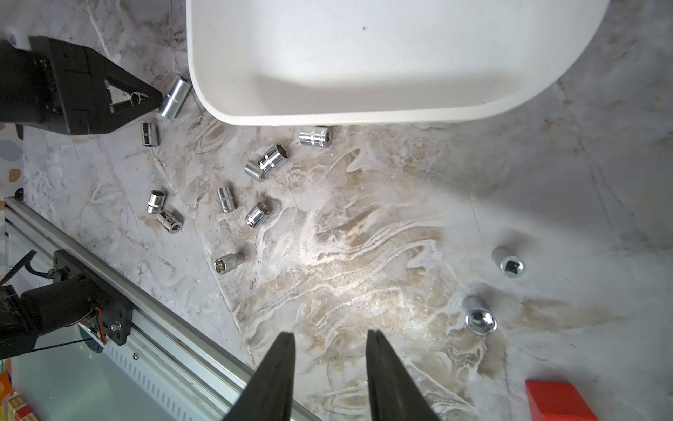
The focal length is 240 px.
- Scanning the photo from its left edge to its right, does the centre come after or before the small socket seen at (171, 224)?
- After
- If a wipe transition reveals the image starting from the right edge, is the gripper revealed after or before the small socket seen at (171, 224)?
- Before
